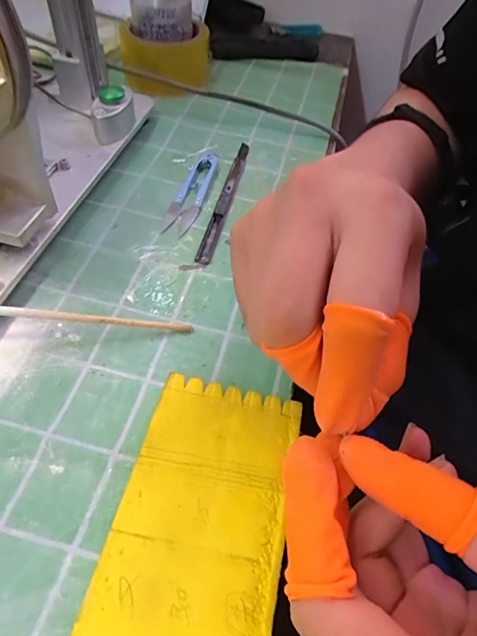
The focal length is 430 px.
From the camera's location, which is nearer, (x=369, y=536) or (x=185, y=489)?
(x=369, y=536)

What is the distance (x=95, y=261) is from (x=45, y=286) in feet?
0.127

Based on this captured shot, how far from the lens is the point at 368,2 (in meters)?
0.585

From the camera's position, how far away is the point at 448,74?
0.318 meters

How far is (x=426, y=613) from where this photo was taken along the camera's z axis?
15.0 cm

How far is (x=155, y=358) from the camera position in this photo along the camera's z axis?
27.2cm

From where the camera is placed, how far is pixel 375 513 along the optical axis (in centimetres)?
16.2

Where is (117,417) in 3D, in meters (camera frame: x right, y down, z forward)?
(-0.069, 0.057, 0.247)

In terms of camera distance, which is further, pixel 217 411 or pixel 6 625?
pixel 217 411

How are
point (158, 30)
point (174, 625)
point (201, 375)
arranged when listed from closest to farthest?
point (174, 625), point (201, 375), point (158, 30)

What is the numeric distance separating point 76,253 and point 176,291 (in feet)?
0.267

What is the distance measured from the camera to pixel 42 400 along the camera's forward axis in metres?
0.249

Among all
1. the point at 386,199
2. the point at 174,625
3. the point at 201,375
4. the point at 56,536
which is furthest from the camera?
the point at 201,375

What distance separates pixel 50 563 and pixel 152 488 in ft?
0.181

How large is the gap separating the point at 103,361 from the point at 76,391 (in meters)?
0.025

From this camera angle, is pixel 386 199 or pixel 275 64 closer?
pixel 386 199

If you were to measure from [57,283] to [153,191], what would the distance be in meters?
0.122

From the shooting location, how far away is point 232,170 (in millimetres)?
394

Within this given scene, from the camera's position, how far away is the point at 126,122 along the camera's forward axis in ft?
1.240

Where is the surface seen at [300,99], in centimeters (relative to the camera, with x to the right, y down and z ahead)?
(7.1, -24.8, 48.9)

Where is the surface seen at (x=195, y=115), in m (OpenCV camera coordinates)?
(-0.045, -0.213, 0.453)

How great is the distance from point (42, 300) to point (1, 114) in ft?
0.391

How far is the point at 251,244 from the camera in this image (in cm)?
17.5
